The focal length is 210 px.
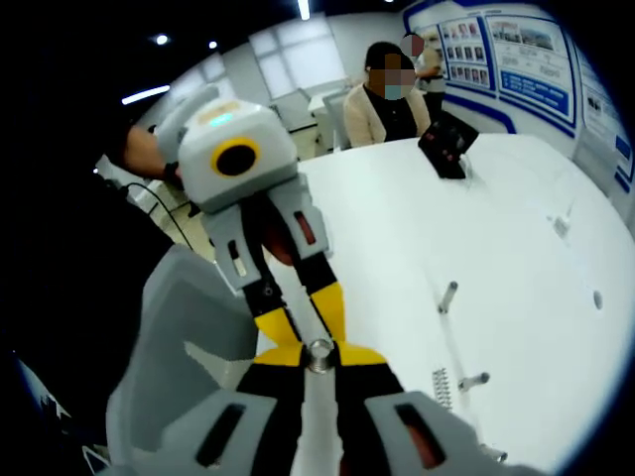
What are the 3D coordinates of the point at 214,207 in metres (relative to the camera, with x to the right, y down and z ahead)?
(-0.073, -0.026, 0.129)

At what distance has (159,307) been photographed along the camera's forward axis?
0.653 feet

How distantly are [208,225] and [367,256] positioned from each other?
24.2 cm

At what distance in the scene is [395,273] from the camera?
0.928 ft

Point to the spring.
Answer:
(319, 349)

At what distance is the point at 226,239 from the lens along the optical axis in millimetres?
132

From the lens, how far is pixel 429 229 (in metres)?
0.318

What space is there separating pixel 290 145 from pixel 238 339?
0.299m

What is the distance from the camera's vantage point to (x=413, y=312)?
235 mm

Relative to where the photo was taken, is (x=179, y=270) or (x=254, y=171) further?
(x=179, y=270)

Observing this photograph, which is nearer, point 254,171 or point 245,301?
point 254,171

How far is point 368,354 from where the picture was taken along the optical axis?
0.280 ft

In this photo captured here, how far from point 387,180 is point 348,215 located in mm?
143

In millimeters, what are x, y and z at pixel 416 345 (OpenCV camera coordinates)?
(111, 117, 205)

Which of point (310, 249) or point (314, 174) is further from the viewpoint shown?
point (314, 174)

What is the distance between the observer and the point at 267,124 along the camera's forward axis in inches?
3.55

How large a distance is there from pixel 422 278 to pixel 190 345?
0.338 metres

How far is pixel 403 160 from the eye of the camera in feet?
1.636
